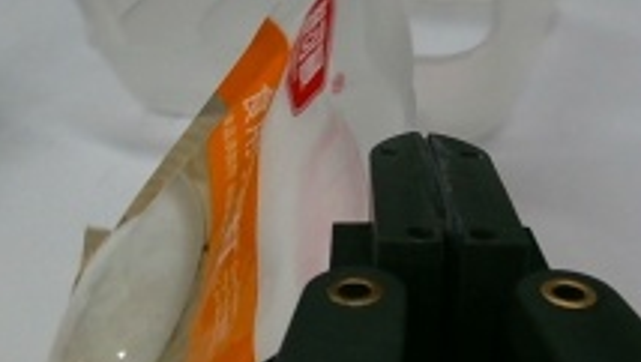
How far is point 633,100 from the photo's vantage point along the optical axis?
26.9 cm

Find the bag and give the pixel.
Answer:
(244,178)

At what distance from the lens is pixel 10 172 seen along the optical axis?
0.371m

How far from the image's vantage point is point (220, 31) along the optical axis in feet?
0.991

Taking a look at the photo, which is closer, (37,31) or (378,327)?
(378,327)

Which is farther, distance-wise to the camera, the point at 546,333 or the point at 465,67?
the point at 465,67

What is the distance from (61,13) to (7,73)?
0.256 ft

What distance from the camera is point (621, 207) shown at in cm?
23.1

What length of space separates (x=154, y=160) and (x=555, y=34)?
213 millimetres

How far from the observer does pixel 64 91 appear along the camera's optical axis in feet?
1.391

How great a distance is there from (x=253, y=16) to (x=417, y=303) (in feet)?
0.825

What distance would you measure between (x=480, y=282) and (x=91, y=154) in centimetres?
31.7

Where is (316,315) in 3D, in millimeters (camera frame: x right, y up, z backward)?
(0, -14, -69)

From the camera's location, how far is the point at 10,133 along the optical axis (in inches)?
15.87

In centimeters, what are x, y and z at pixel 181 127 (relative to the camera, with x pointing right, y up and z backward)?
(-7.3, 2.9, -35.4)

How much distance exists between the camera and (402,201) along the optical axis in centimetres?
8.9

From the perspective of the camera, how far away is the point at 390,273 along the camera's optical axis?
0.076 meters

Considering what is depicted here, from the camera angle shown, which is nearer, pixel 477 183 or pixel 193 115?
pixel 477 183
